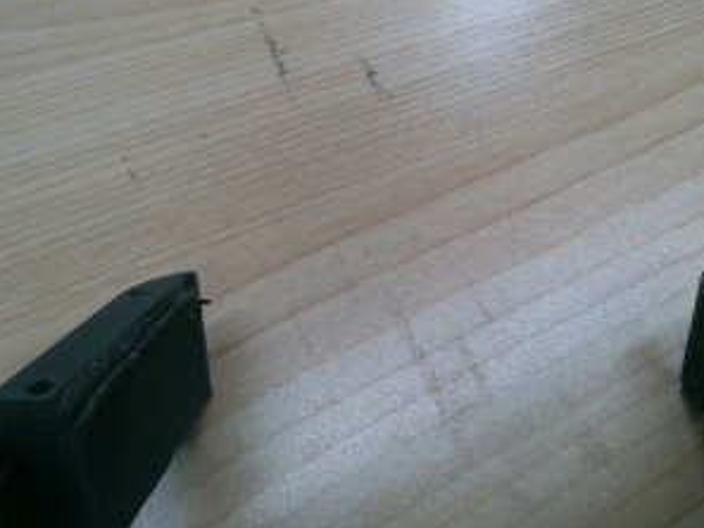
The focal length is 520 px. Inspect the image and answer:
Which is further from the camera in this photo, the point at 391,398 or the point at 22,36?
the point at 22,36

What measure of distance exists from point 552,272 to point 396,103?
0.057m

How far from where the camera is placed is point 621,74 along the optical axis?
128mm

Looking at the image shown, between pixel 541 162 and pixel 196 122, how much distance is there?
0.275 feet

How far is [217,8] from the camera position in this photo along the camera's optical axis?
14.9 cm

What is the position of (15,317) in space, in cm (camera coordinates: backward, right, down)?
(-10.8, -6.8, 1.1)

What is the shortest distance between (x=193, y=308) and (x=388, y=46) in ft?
0.304

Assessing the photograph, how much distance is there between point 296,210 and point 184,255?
0.026 metres

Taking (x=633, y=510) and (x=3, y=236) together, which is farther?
(x=3, y=236)

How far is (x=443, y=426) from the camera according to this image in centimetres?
9.1

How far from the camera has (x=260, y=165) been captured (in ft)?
0.399

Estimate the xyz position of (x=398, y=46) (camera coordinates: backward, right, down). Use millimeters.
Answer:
(-137, 13, -58)

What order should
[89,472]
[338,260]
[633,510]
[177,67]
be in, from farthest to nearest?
[177,67] > [338,260] > [633,510] > [89,472]

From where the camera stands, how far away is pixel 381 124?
125 mm

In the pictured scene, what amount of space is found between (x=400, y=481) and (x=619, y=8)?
0.138 meters

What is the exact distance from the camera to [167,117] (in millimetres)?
131

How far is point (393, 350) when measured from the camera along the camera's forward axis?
0.099 meters

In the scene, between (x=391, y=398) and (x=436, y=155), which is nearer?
(x=391, y=398)

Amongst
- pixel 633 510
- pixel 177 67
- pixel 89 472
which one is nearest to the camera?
pixel 89 472

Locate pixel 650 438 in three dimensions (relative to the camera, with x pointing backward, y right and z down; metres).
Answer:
(-0.087, 0.053, 0.031)

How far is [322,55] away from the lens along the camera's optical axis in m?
0.137

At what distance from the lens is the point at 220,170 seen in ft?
0.400
